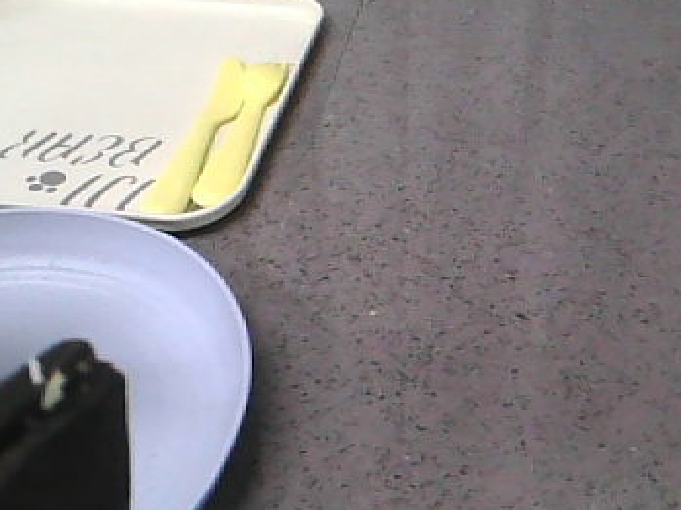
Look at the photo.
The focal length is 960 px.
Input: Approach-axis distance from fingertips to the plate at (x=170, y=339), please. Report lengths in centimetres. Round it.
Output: 25 centimetres.
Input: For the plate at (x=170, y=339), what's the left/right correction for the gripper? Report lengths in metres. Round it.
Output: For the plate at (x=170, y=339): 0.11 metres to the left.
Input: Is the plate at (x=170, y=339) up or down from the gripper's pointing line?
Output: For pointing at the plate at (x=170, y=339), the required vertical shift in the gripper's own frame is down.
